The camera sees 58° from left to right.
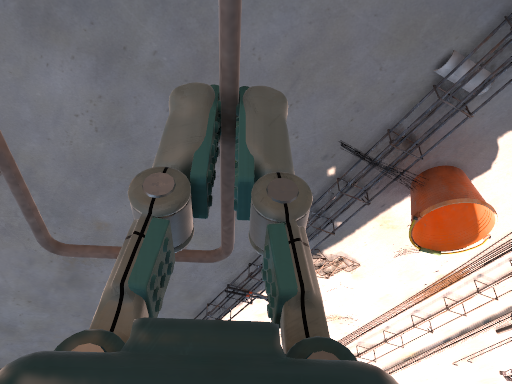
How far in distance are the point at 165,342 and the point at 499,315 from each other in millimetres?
2755

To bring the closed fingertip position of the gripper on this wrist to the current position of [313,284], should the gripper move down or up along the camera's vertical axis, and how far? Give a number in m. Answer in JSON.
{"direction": "down", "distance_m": 0.032}

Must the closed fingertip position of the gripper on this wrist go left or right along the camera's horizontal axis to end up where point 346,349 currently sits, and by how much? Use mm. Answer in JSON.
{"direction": "right", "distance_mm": 22}

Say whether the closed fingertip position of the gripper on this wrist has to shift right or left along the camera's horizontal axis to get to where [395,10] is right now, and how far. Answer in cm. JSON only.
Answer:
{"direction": "right", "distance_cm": 36.4}

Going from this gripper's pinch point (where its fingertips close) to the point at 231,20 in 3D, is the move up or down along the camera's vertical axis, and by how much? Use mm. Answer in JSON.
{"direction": "up", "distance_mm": 22}

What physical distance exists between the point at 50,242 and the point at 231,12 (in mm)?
116

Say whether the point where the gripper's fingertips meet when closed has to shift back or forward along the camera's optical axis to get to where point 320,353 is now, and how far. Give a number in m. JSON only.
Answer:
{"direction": "back", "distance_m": 0.047}

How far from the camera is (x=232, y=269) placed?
6.910 ft

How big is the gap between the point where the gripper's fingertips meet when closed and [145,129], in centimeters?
142.1

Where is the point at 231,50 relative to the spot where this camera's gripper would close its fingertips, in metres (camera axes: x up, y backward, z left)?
(0.018, 0.013, -0.002)

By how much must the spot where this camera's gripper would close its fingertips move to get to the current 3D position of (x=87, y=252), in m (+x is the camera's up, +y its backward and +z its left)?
(-0.038, -0.055, 0.056)

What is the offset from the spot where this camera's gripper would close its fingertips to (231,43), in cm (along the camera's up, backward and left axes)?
(1.9, 1.5, -0.2)

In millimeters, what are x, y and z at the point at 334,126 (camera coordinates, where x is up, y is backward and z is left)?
(209, -1466, -250)

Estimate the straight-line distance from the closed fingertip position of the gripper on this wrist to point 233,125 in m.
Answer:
0.006

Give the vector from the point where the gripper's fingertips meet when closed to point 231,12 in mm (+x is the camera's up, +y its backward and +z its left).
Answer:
(24, 20, -2)

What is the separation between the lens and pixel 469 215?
163.1 centimetres

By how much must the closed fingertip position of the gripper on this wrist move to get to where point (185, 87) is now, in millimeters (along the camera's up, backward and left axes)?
(12, 1, 11)

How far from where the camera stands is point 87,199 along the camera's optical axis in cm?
174.7

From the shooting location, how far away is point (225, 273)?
213.3 centimetres
